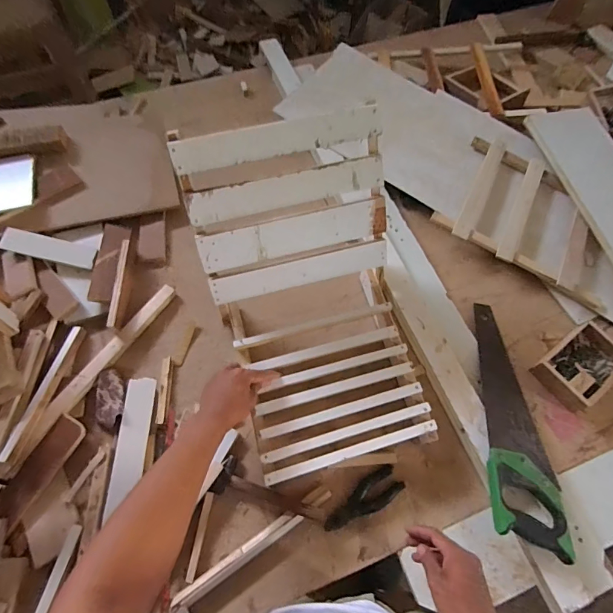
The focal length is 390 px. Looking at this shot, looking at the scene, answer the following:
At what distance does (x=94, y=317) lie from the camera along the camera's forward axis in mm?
765

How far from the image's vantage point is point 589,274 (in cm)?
83.0

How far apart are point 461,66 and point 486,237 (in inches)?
22.99

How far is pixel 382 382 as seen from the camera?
0.690 m

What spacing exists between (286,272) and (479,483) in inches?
19.13

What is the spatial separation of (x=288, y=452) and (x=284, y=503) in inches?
3.32

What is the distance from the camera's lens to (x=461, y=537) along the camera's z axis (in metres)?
0.652

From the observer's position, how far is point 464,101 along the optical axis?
3.279ft

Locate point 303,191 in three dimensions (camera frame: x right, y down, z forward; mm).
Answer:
(-4, -187, 642)

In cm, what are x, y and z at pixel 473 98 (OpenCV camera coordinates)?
(42.2, -52.5, 99.0)

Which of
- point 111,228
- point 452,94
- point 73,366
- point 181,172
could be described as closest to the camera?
point 181,172

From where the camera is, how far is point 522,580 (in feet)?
2.007

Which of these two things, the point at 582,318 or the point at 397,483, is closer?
the point at 397,483

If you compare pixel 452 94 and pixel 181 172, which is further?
pixel 452 94

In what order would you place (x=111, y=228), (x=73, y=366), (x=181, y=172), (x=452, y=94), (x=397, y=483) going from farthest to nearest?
(x=452, y=94) → (x=111, y=228) → (x=73, y=366) → (x=397, y=483) → (x=181, y=172)

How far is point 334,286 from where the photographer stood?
2.651 ft

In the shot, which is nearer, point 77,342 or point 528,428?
point 528,428

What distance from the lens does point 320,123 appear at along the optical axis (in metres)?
0.597

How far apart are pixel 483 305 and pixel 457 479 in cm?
35.3

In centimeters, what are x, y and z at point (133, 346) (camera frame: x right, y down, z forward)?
(-32.7, 7.5, 74.1)

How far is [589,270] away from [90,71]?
2273 millimetres

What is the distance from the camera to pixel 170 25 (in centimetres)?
224.5

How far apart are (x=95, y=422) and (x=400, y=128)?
90.1 cm
